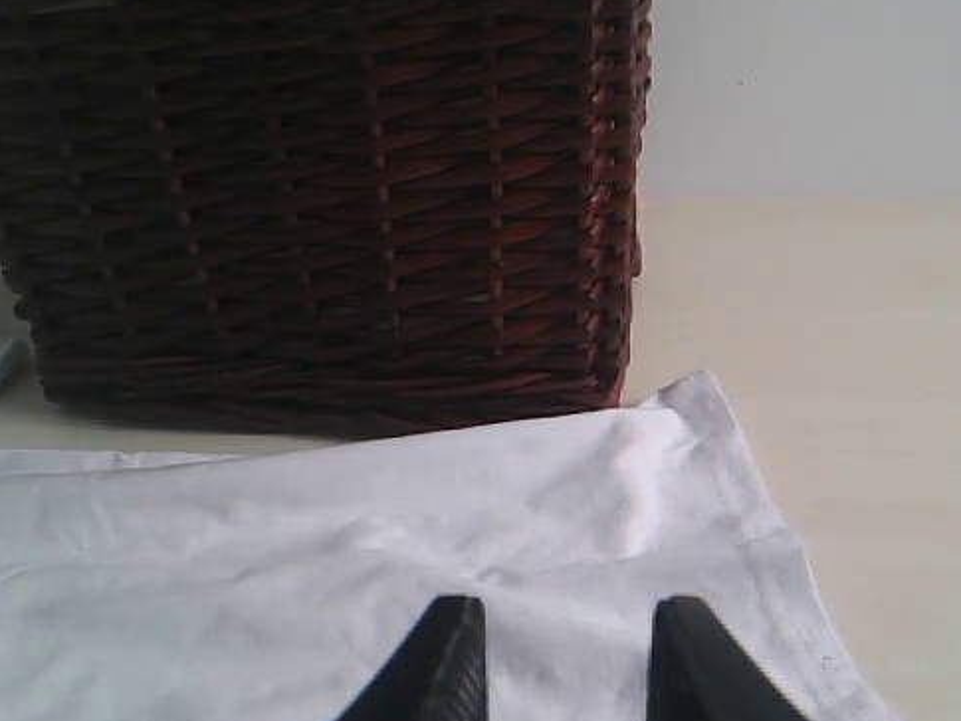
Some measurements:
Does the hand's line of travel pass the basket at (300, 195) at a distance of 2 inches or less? no
